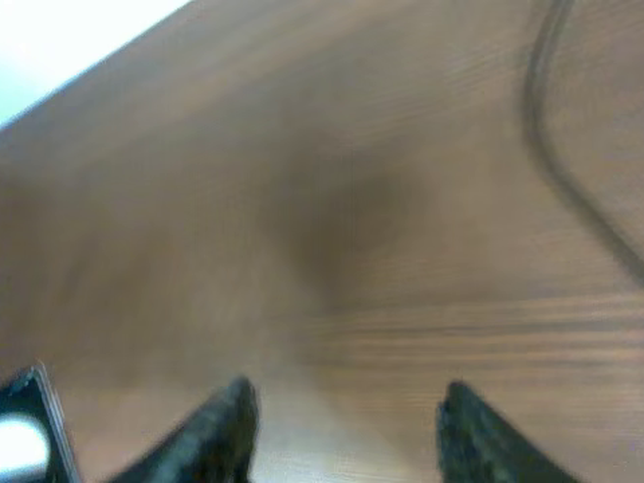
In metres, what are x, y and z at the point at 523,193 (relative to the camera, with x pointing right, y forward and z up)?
(0.124, 0.259, 0.029)

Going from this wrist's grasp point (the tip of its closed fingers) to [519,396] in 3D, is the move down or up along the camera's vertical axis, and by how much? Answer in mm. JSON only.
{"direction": "down", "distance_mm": 54}

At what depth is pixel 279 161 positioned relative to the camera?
15.04 inches

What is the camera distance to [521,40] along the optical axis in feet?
0.906

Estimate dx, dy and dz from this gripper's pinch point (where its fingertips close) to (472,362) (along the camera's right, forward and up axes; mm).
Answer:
(85, 164, -39)

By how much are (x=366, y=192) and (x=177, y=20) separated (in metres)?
0.354

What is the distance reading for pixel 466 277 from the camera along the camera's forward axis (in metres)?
0.270

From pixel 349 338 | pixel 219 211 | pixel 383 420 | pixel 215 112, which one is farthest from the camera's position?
pixel 215 112

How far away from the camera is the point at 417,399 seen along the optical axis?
0.274 m

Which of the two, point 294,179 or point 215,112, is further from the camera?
point 215,112

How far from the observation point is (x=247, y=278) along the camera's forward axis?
37.8 centimetres

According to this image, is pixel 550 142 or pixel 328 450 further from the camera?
pixel 328 450

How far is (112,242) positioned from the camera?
0.509 metres

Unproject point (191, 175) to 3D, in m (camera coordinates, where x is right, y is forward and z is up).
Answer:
(-0.131, 0.449, 0.067)

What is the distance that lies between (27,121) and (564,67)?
30.07 inches

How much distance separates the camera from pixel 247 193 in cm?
39.7

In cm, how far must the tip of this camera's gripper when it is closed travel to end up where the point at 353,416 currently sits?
22.1

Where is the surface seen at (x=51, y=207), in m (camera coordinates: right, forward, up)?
(-0.364, 0.611, 0.046)

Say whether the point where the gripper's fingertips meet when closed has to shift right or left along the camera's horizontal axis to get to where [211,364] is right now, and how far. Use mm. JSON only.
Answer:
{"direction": "left", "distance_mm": 102}

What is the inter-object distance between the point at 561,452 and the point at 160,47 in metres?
0.558

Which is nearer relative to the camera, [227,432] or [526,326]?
[227,432]

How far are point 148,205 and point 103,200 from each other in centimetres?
9.0

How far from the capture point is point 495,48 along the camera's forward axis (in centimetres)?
28.6

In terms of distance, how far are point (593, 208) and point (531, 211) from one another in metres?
0.033

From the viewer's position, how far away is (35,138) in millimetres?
679

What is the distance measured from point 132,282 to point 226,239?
0.141m

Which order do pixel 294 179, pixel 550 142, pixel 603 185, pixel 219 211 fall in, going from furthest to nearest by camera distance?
pixel 219 211, pixel 294 179, pixel 550 142, pixel 603 185
